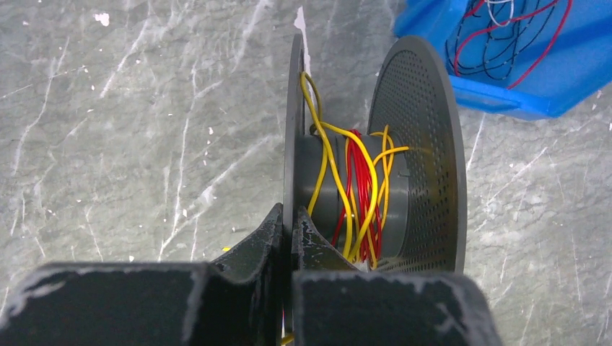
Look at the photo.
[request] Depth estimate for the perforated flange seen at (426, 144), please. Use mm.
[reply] 144 mm
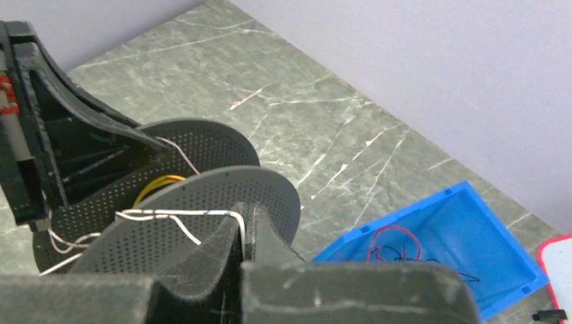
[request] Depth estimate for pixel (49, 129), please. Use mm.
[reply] 194 mm
